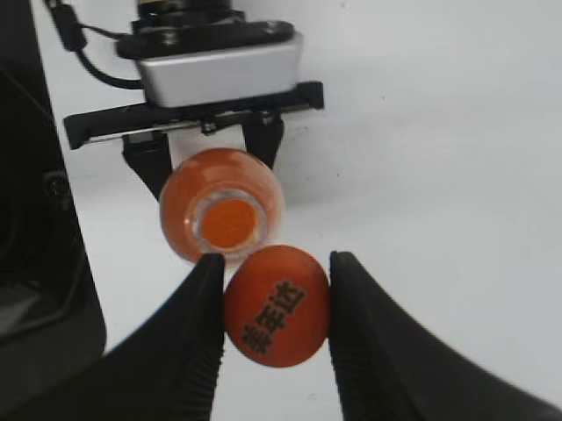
1. How far is the meinianda bottle at (x=277, y=307) from where the picture was taken? Measure in cm.
10.0
2. Estimate the distance between the camera and pixel (x=154, y=378). Measure in cm.
6.6
3. From where the camera is, is pixel (x=328, y=327) the more distant one compared to pixel (x=296, y=39)? (yes/no)
No.
4. in the picture how much farther away pixel (x=101, y=162) is than pixel (x=250, y=219)
Measure in cm.
18.7
5. Let me know the depth of pixel (x=538, y=110). Measure in cm.
44.0
6. What's the camera's distance to pixel (x=404, y=261)? Measure in cm.
41.5
